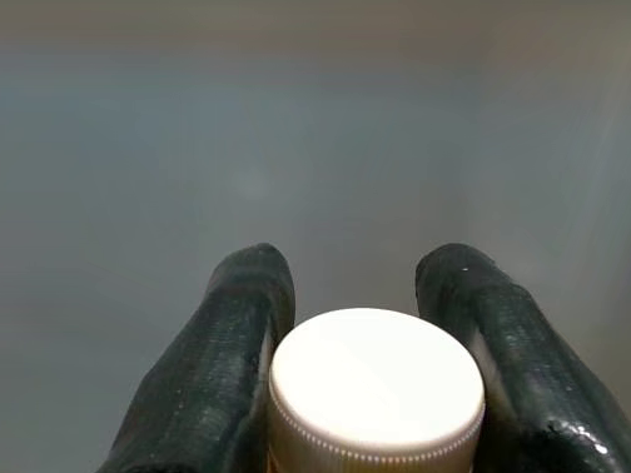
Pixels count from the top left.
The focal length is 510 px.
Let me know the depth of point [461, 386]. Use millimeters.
That's 64 millimeters.
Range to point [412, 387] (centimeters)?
I'd estimate 6.3 centimeters.
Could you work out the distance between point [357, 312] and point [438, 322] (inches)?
Somewhere around 0.6 inches.
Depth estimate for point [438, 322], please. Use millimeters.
85 millimeters.
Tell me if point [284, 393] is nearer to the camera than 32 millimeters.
no
